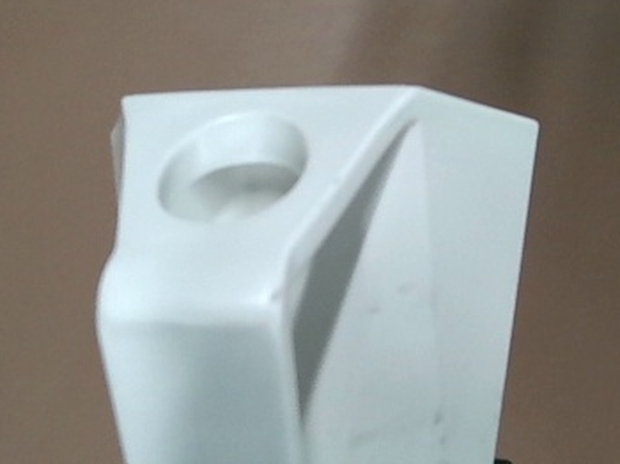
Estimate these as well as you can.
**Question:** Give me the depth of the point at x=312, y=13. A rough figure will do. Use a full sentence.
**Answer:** The distance from the camera to the point at x=312, y=13 is 513 millimeters.

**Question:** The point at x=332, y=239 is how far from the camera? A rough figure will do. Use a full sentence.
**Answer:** From the viewpoint of this photo, the point at x=332, y=239 is 107 millimeters away.

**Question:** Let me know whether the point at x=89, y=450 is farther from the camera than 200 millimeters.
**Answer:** yep

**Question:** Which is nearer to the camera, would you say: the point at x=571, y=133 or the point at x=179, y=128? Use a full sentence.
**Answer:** Of the point at x=571, y=133 and the point at x=179, y=128, the camera is closer to the point at x=179, y=128.

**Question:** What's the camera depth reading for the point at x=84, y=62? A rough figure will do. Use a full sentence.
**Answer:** The picture puts the point at x=84, y=62 at a depth of 513 millimeters.

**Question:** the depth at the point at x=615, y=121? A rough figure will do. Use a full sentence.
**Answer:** The scene depth at the point at x=615, y=121 is 492 millimeters.

